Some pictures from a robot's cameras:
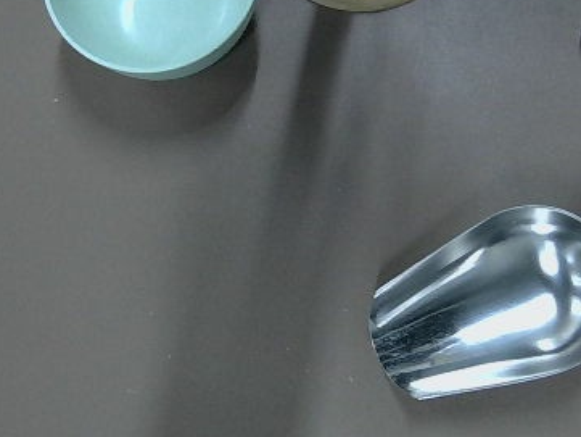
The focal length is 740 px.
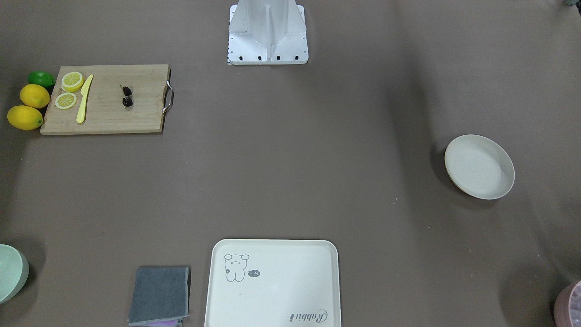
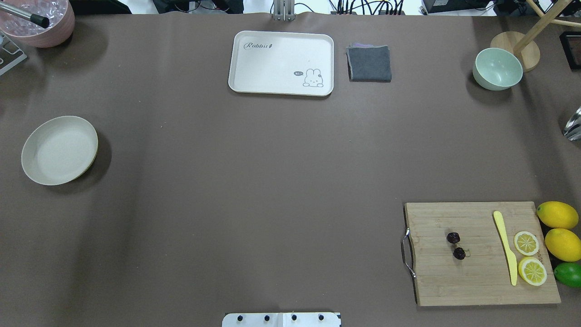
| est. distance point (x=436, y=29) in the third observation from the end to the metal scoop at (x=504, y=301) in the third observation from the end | 19 centimeters |
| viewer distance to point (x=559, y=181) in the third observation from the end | 47 centimeters |
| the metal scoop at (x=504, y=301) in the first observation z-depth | 43 centimeters |
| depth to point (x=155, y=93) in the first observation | 51 centimeters |
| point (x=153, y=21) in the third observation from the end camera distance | 51 centimeters |
